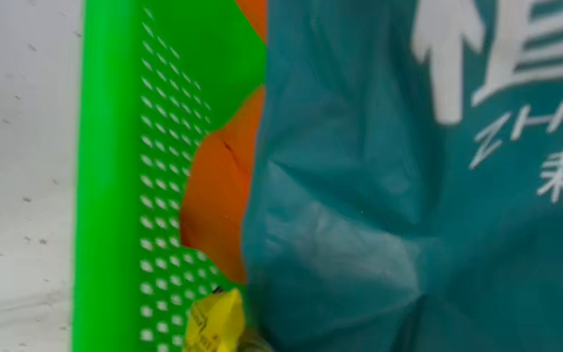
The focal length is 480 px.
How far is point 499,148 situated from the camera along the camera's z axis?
3.84 inches

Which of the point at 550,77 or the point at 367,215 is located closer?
the point at 550,77

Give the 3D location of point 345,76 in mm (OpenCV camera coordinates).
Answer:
(13, -18, 104)

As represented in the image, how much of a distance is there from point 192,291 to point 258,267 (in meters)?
0.068

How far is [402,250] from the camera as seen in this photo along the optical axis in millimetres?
108

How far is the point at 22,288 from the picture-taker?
245 millimetres

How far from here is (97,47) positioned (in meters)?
0.179

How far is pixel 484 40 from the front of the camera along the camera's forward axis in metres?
0.088

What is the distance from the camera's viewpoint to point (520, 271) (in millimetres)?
98

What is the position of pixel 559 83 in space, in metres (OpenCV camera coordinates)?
(0.050, -0.015, 0.089)

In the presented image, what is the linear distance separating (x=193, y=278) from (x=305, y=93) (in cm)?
10.0

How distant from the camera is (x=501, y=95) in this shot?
0.093 m

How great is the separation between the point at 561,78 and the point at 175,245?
13.2 centimetres

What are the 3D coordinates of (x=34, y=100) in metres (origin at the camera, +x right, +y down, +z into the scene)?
(-0.144, -0.039, 0.288)

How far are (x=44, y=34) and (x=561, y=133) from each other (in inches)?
11.73

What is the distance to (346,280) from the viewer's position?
0.363ft

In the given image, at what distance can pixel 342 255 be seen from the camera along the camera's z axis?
0.110m

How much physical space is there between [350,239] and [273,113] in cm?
3.2

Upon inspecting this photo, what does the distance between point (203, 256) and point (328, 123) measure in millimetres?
103
